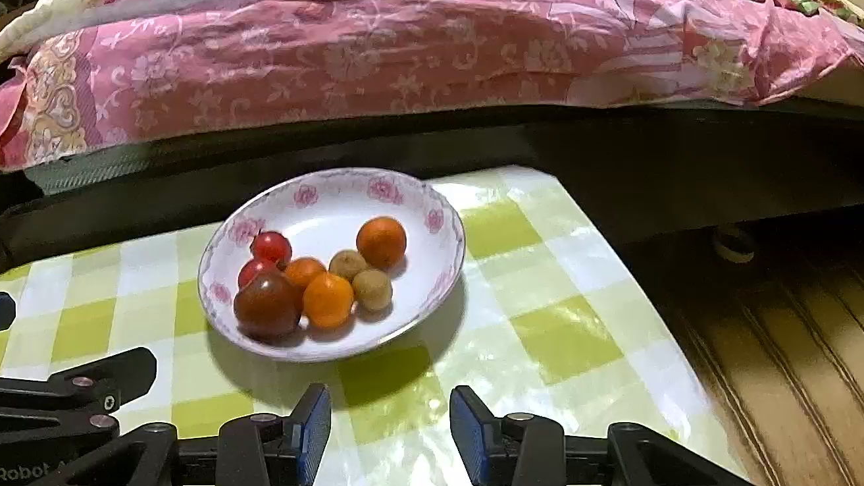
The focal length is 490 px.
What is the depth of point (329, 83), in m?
0.361
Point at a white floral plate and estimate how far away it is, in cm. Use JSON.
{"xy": [326, 203], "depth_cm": 38.5}
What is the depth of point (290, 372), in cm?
29.3
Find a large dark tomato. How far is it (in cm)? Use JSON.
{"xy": [268, 306], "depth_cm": 27.5}
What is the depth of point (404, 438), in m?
0.254
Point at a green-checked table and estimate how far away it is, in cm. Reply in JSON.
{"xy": [556, 341], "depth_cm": 28.8}
